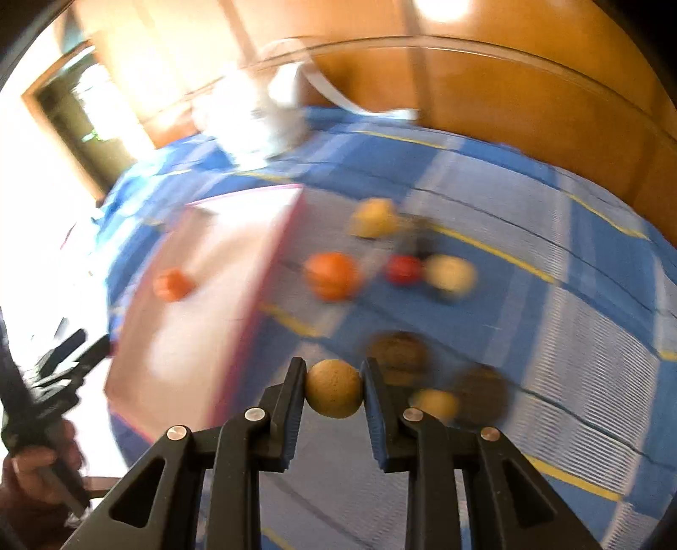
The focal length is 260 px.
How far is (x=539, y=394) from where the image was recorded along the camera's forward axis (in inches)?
5.55

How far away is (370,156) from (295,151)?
142mm

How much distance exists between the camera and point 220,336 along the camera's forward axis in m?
0.23

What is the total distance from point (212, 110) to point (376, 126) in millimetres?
290

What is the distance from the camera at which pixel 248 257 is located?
0.28 m

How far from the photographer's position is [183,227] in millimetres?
326

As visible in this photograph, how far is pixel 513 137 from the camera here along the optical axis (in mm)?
279

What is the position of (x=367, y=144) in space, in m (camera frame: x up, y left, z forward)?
(0.228, -0.052, 0.345)

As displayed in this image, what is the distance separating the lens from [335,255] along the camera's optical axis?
205 mm

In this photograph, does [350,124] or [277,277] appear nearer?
[277,277]

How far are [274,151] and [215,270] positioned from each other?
0.23 metres

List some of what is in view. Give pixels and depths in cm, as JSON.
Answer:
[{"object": "tan round fruit", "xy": [334, 394], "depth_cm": 10.3}]

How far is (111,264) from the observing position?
0.42 m

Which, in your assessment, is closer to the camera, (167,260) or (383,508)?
(383,508)

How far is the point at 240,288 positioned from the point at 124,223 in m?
0.58

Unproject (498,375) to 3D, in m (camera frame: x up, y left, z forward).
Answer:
(-0.053, -0.109, 0.141)

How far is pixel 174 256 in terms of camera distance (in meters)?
0.31

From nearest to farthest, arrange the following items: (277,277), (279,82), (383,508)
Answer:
(383,508) → (277,277) → (279,82)
